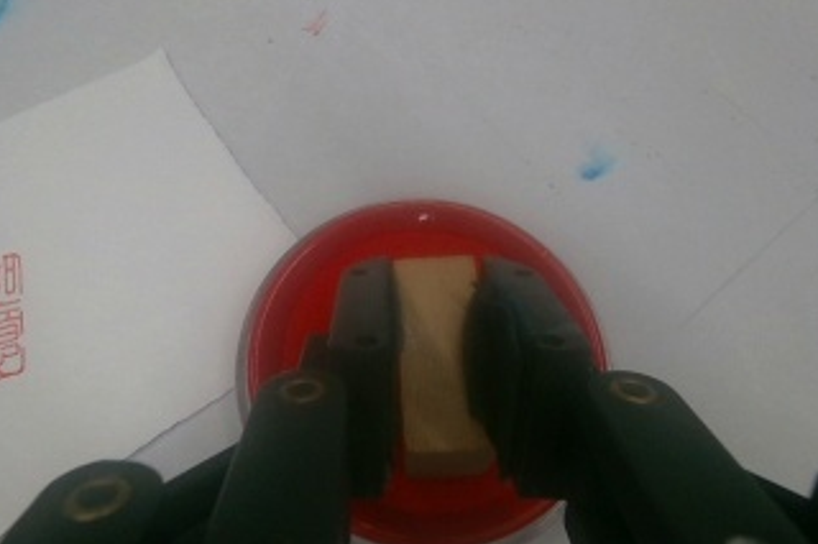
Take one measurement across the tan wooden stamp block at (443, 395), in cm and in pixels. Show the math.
Real size ≈ 3.9 cm
Edges: (436, 259), (448, 476)
Size in the image = √((448 - 436)² + (476 - 259)²) = 217 px
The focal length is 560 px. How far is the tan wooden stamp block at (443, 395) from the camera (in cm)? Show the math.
Depth = focal length · real size / size in the image = 560 · 3.9 / 217 = 10.1 cm
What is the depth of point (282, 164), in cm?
15.2
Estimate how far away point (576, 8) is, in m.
0.181
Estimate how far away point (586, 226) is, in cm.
14.8
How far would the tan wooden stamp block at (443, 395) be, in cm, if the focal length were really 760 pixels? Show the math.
Depth = focal length · real size / size in the image = 760 · 3.9 / 217 = 13.7 cm
